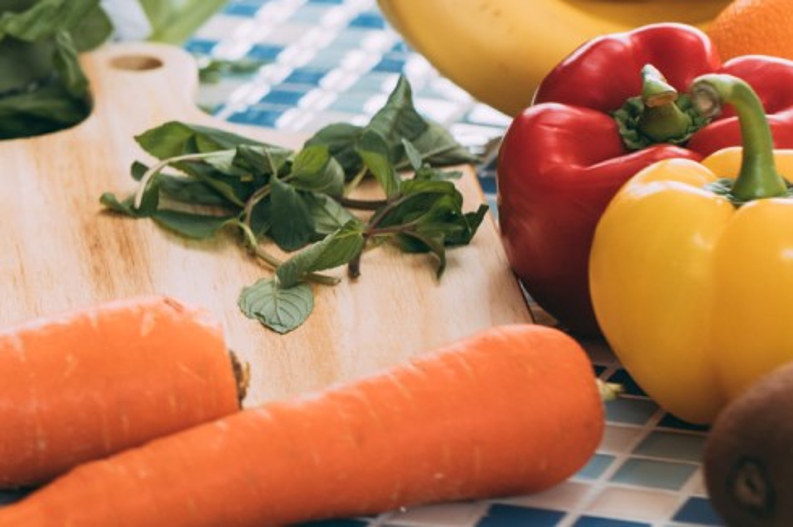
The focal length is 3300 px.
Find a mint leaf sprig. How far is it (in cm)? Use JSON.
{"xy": [306, 198], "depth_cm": 96.4}
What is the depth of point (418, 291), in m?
0.933
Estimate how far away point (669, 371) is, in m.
0.872
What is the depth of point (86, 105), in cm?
107.2
